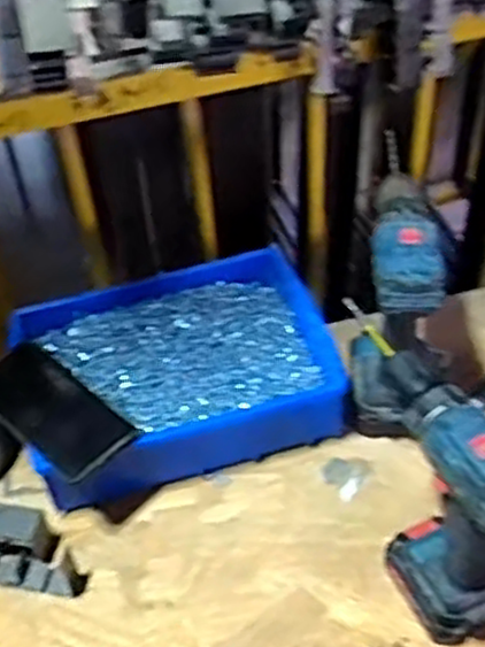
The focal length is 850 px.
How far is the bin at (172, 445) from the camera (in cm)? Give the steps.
Edge pixels: (28, 458), (348, 379)
Real size: about 32.6 cm
Size in pixels = sqrt((348 - 28)^2 + (458 - 379)^2) = 330 px
Distance from the camera = focal length * real size / size in pixels = 850 * 32.6 / 330 = 84.0 cm
